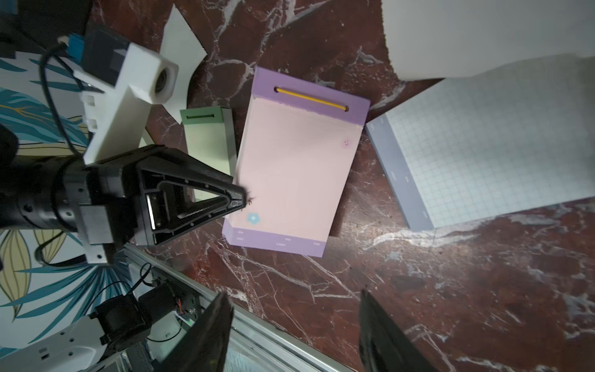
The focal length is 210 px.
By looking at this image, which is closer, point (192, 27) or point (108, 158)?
point (108, 158)

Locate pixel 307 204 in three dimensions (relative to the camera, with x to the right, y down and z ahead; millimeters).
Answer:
(15, 18, 197)

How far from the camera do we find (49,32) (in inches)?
16.85

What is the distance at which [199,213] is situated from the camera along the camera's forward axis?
187 millimetres

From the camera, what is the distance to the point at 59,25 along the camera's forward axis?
0.423 metres

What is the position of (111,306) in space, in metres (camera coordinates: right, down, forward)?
(-0.339, 0.216, 0.390)

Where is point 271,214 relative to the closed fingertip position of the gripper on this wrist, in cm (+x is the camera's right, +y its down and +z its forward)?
(-2.1, -2.4, 10.1)

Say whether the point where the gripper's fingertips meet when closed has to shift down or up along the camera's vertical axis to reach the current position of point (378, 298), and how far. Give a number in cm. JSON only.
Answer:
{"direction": "down", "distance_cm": 5.9}

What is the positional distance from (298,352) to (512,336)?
242 mm

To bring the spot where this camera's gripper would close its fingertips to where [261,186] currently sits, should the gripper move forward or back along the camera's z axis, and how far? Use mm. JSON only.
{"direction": "forward", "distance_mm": 92}

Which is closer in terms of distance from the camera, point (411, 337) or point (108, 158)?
point (108, 158)

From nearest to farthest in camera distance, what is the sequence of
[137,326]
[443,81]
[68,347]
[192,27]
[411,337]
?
[443,81], [411,337], [192,27], [68,347], [137,326]

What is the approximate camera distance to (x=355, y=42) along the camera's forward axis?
173 millimetres

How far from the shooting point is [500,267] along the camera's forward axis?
153 mm

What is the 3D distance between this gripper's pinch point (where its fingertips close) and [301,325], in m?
0.233

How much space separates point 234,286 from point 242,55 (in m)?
0.327

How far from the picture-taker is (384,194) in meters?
0.187

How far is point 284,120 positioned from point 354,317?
0.214 metres

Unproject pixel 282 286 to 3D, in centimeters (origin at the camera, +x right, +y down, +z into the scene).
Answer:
(-1.3, 13.3, 29.0)

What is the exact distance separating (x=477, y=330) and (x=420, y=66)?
0.199 m

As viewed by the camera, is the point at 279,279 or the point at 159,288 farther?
the point at 159,288

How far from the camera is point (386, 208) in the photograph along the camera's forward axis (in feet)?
0.619

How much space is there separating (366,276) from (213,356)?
0.572 ft

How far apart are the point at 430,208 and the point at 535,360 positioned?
5.04 inches

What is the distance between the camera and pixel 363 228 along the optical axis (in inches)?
8.08

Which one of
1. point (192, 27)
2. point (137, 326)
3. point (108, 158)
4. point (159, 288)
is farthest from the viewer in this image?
point (159, 288)

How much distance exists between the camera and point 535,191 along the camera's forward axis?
124 millimetres
